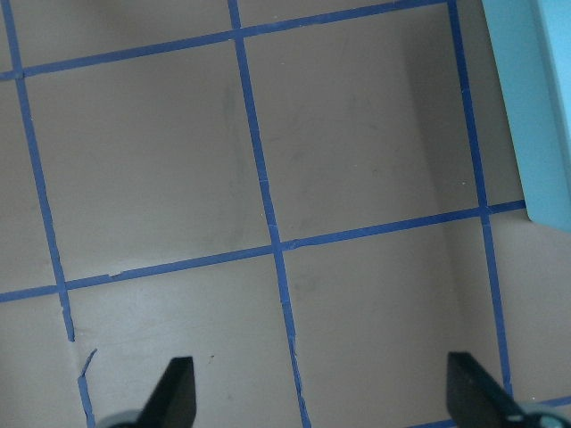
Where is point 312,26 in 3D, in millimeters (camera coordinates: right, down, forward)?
(28, -206, 455)

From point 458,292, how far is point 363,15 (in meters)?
0.33

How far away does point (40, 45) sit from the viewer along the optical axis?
451 millimetres

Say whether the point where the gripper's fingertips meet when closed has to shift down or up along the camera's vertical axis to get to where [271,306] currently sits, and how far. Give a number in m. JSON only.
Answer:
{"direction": "down", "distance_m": 0.048}

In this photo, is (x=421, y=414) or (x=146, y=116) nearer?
(x=146, y=116)

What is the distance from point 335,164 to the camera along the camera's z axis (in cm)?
46.5

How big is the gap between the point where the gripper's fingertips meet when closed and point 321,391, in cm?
35.7

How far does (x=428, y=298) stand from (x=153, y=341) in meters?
0.32

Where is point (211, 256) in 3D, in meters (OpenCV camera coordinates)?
(-0.086, 0.048, 0.470)

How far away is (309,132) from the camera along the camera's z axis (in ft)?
1.52

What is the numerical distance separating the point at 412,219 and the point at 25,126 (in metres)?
0.44

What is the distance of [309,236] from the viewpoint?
1.544ft

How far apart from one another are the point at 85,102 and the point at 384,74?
1.089ft

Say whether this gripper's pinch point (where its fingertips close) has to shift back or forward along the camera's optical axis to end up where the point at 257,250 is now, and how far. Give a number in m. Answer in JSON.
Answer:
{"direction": "forward", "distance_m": 0.310}

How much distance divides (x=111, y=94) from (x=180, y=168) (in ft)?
0.36

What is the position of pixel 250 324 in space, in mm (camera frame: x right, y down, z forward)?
(-43, 126, 476)

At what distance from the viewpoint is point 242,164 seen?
18.25 inches

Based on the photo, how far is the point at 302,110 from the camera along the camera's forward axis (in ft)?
1.51

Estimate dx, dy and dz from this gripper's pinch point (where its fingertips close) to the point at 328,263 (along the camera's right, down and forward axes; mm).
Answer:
(35, -1, 313)

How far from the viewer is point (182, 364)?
138 millimetres

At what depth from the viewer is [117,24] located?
45.1 cm

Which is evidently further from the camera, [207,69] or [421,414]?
[421,414]

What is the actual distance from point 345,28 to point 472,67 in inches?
5.81

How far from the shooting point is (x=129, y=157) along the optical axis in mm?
460
